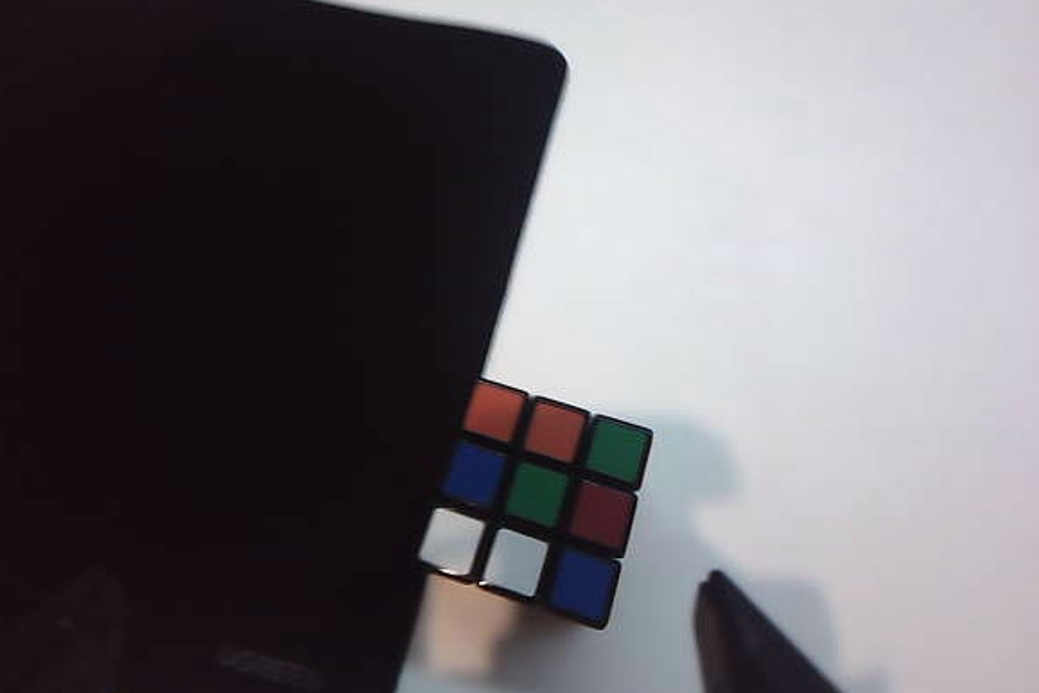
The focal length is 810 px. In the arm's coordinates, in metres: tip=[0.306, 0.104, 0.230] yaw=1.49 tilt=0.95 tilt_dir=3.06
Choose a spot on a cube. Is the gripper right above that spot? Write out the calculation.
Cube: at (537, 498)
Where the gripper would land: (470, 622)
Error right in the image ≈ 0.021 m
Error up in the image ≈ 0.032 m
Image right, in the arm's axes = (cos(yaw), sin(yaw)) = (cos(1.49), sin(1.49)) = (0.081, 0.997)
Image up, in the arm's axes = (-sin(yaw), cos(yaw)) = (-0.997, 0.081)
Move = error right * image right + error up * image up = 0.021 * (0.081, 0.997) + 0.032 * (-0.997, 0.081) = (-0.030, 0.024) m
Target = tip + move = (0.306, 0.104) + (-0.030, 0.024) = (0.276, 0.128) m
Distance to move = sqrt((-0.030)^2 + 0.024^2) = 0.038 m
Lined up (within 0.02 m)? 0.038 >= 0.02, so no
